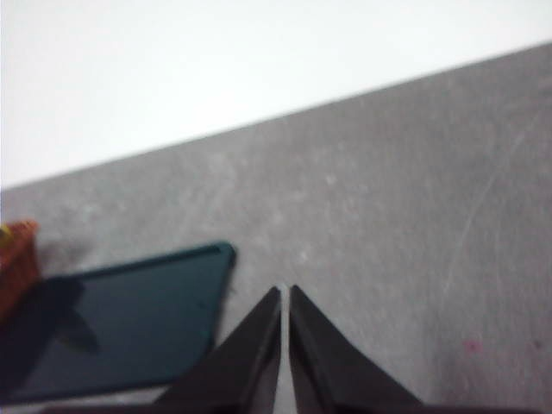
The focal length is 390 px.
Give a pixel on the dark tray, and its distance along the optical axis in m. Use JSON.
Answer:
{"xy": [130, 320], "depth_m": 0.373}

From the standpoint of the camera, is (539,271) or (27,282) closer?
(539,271)

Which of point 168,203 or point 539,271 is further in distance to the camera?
point 168,203

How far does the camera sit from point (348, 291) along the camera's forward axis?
0.32m

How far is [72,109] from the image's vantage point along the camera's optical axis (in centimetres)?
77.1

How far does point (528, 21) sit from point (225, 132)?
534mm

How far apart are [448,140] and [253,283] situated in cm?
29.4

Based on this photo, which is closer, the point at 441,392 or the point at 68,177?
the point at 441,392

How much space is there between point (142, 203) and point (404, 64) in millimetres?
484

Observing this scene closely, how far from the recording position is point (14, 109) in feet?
2.56

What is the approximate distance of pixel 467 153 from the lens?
0.44 metres

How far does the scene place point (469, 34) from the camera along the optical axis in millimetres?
622

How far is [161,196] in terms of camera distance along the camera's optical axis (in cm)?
59.6

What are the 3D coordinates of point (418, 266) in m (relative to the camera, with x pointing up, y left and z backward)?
(-0.050, -0.112, -0.321)

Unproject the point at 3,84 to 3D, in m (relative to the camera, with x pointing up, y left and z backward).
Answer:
(0.235, 0.544, -0.755)

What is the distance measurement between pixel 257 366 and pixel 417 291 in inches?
9.85

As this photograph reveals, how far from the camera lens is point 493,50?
63.2 centimetres

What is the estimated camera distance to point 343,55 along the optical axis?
0.66 meters
